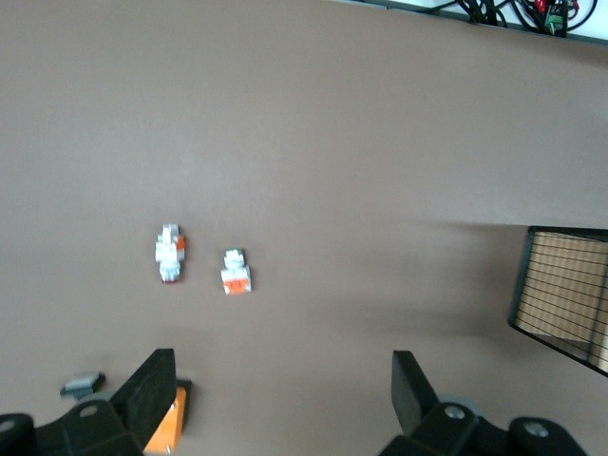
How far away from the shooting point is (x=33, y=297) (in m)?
0.55

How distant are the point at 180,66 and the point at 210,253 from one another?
0.28 meters

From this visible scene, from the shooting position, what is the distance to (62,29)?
1.754ft

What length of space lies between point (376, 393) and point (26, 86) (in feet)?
2.29

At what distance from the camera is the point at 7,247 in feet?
1.80

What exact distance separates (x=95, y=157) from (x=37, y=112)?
10.6 cm

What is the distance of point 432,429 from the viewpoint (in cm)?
9.7

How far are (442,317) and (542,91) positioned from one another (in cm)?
37.3

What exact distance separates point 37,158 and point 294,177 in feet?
1.26

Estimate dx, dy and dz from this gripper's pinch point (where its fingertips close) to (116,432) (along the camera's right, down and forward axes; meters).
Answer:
(-0.039, -0.010, -0.070)

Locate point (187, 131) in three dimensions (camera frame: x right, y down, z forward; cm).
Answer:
(-17.7, -14.9, 54.4)

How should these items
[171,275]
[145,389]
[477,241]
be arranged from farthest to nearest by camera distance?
[477,241] → [171,275] → [145,389]

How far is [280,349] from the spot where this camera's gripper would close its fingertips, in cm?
41.5

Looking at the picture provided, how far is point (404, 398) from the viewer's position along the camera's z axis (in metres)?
0.13

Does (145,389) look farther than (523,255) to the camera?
No

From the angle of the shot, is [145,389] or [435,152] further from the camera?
[435,152]

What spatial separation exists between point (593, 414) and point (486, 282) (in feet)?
0.89

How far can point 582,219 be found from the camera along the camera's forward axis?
1.827ft

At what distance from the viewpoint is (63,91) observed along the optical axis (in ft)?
1.77

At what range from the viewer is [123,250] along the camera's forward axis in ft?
1.81

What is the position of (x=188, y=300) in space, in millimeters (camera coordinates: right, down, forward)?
(-179, 104, 557)

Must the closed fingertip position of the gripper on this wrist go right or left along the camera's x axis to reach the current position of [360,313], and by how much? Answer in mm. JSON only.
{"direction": "right", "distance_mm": 92}

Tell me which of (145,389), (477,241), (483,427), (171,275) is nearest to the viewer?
(483,427)

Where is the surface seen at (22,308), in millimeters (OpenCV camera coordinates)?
(-432, 116, 554)

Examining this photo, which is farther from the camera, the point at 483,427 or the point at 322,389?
the point at 322,389

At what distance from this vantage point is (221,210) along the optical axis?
0.55m

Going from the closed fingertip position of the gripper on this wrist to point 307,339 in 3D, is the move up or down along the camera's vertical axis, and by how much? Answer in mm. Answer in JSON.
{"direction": "down", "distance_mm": 102}
